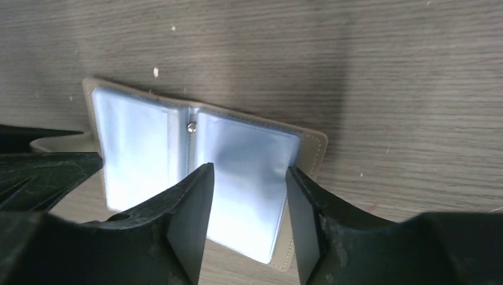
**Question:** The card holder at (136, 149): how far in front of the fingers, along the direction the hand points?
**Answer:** 2 centimetres.

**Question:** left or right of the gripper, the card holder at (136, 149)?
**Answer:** Left.

